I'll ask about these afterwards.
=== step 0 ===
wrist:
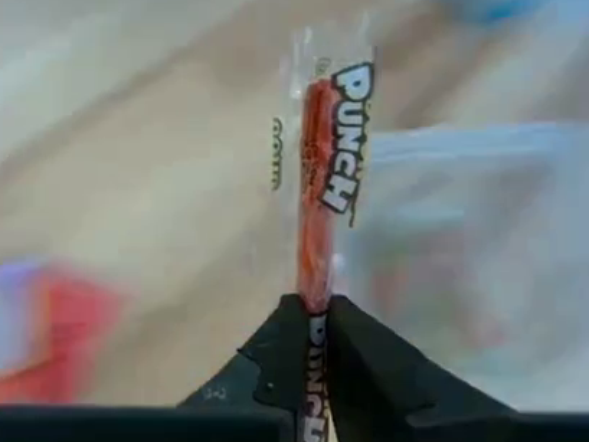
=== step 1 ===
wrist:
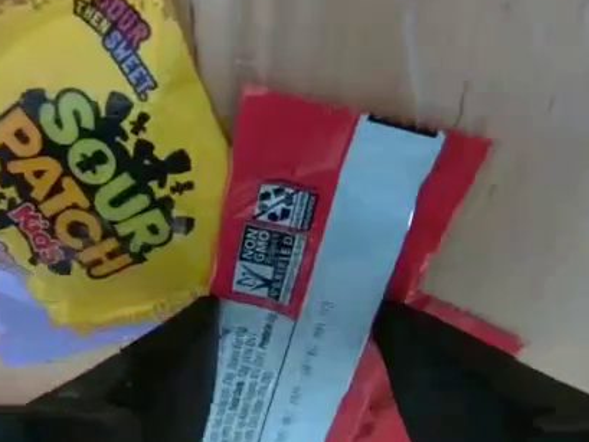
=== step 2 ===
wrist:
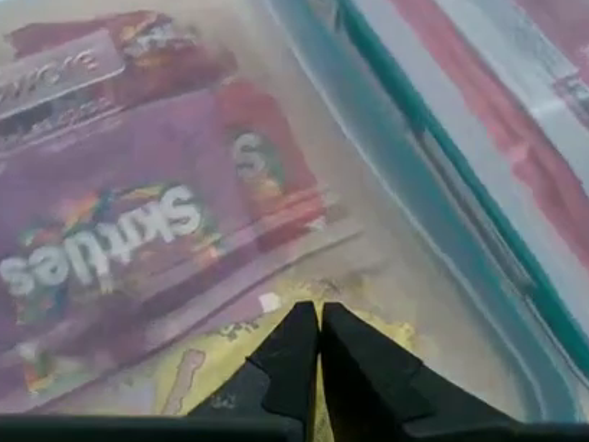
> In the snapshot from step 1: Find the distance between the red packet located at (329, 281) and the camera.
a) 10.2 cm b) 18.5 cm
a
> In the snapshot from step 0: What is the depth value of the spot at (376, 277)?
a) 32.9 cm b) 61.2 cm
a
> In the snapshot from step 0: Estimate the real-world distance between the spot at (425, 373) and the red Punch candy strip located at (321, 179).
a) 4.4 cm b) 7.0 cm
a
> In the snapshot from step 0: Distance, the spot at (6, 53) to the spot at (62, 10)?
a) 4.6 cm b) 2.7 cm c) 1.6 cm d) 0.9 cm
a
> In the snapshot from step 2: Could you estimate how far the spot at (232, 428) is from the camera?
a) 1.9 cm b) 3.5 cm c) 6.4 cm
b
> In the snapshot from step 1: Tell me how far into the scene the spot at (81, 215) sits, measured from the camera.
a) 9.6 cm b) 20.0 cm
a
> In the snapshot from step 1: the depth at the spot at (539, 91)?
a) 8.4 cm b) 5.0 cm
a
